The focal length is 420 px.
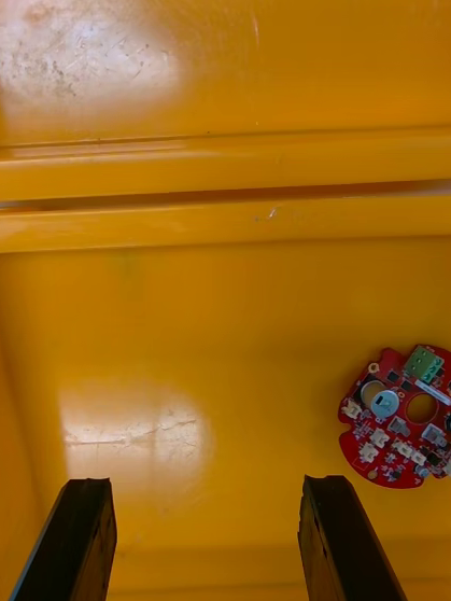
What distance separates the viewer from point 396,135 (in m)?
0.178

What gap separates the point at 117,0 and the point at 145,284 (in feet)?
0.442

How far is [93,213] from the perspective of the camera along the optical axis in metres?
0.157

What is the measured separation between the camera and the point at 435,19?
7.54 inches

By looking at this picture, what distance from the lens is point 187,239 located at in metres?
0.161

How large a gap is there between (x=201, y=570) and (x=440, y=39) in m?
0.354

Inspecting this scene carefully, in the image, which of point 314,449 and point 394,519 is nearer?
point 314,449

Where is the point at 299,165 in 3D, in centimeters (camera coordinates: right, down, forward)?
(2.8, -5.2, 16.1)

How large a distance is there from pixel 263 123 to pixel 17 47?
12.0cm

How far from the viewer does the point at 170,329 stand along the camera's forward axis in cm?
24.0

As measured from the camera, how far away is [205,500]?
283 mm

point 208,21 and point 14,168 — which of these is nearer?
point 14,168

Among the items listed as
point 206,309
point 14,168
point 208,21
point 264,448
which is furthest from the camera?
point 264,448

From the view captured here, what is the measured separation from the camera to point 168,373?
249 millimetres

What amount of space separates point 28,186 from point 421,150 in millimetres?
152

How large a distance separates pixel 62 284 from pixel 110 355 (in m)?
0.049

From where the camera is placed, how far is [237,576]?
1.016ft

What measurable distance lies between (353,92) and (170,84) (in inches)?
3.44

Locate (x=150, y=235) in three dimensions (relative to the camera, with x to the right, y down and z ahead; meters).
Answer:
(-0.029, -0.025, 0.161)

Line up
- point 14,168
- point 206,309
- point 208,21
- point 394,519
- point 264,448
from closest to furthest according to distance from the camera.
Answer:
point 14,168, point 208,21, point 206,309, point 264,448, point 394,519

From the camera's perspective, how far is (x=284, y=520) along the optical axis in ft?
0.959

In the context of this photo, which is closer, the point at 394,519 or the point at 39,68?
the point at 39,68

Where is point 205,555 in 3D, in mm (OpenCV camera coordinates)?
(-15, 180, 301)
